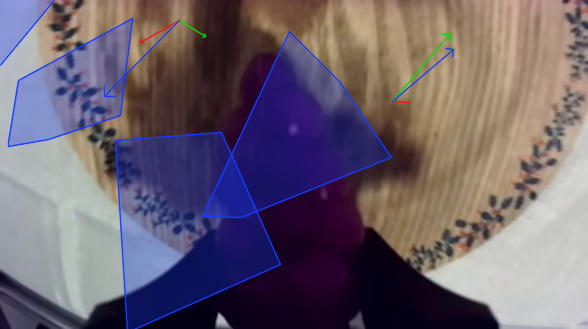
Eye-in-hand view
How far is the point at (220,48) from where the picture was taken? approx. 0.147 meters
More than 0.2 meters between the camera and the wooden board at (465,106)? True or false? false
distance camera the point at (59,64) approx. 0.144 meters
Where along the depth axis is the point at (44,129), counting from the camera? approx. 0.166 meters
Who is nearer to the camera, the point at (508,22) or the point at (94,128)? the point at (508,22)
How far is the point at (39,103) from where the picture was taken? approx. 0.159 meters
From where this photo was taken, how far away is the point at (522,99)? approx. 0.146 meters
